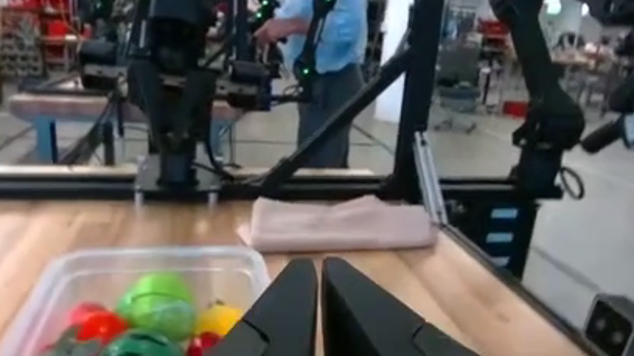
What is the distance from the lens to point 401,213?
2.274 feet

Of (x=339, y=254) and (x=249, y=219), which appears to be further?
(x=249, y=219)

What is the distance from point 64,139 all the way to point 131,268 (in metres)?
1.506

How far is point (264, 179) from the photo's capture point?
773 mm

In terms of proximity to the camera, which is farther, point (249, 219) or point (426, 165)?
point (426, 165)

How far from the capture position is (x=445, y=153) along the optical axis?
380.8 centimetres

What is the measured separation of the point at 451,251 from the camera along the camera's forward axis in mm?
639

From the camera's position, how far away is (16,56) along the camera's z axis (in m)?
4.159

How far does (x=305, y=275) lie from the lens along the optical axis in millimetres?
94

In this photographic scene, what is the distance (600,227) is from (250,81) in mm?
3028

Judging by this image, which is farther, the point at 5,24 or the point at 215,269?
the point at 5,24

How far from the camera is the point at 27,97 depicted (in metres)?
1.541

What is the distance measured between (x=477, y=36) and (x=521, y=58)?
3.971 meters

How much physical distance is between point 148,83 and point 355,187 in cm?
41.0

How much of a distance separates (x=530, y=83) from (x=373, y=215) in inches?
14.41

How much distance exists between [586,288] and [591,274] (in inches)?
6.19

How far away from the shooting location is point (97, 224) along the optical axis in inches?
24.59

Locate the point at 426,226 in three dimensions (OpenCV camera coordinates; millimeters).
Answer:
(142, 64, 669)

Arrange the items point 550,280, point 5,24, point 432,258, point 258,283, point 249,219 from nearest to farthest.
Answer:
1. point 258,283
2. point 432,258
3. point 249,219
4. point 550,280
5. point 5,24

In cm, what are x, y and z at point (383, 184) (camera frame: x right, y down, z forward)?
(10.6, 1.1, 83.2)

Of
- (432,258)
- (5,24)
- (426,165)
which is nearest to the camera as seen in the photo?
(432,258)

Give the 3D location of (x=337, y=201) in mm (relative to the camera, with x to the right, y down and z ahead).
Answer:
(32, 38, 806)

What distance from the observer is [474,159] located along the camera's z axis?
3637 mm
